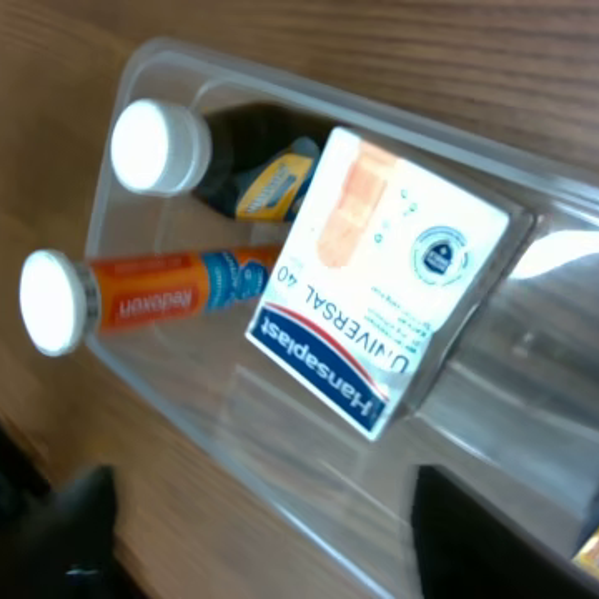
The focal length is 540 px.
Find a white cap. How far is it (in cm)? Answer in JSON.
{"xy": [158, 145], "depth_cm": 17.4}
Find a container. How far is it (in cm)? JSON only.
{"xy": [563, 217], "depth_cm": 20.9}
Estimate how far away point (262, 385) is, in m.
0.309
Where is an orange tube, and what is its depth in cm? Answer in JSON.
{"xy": [165, 290], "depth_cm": 20.7}
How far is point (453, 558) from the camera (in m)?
0.073
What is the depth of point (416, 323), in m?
0.203
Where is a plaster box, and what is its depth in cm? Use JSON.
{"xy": [381, 275], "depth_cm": 21.0}
